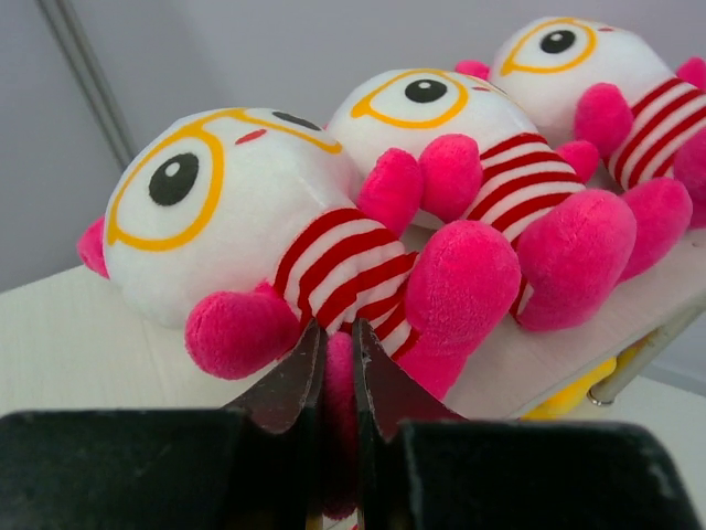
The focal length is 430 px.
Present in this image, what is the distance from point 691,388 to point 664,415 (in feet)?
0.21

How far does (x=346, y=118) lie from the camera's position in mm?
218

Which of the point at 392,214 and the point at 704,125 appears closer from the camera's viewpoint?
the point at 392,214

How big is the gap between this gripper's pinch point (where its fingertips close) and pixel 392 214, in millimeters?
50

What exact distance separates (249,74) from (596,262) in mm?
498

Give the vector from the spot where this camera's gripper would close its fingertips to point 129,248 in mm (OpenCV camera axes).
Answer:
(-77, -27, 7)

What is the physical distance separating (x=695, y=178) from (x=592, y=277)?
105mm

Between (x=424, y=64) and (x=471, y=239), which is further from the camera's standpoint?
(x=424, y=64)

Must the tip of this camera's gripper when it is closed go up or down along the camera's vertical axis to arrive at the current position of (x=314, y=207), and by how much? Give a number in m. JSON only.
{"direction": "up", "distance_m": 0.041}

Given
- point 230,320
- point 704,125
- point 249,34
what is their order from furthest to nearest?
point 249,34, point 704,125, point 230,320

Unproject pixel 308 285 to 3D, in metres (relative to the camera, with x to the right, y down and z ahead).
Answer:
(-0.014, 0.005, 0.140)

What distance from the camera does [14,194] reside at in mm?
606

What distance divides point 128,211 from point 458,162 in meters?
0.13

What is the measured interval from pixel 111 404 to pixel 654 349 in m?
0.44

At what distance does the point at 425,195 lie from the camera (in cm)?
18.6

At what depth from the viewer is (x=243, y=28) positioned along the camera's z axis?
0.49 meters

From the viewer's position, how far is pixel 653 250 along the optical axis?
0.17 m

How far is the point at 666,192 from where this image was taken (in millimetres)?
163

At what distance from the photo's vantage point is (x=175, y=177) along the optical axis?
154 mm

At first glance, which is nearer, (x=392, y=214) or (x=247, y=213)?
(x=247, y=213)

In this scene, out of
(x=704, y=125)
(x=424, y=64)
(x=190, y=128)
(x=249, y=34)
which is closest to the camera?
(x=190, y=128)

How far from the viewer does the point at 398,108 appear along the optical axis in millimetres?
210

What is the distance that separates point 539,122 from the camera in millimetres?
260

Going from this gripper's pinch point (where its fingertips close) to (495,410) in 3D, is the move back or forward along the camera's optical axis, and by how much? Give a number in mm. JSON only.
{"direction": "forward", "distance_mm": 46}

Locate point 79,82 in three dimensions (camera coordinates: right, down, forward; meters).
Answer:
(-0.406, -0.277, 0.636)

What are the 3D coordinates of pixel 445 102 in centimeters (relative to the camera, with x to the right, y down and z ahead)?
(4.4, -8.0, 20.7)

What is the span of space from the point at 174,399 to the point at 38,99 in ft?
2.00
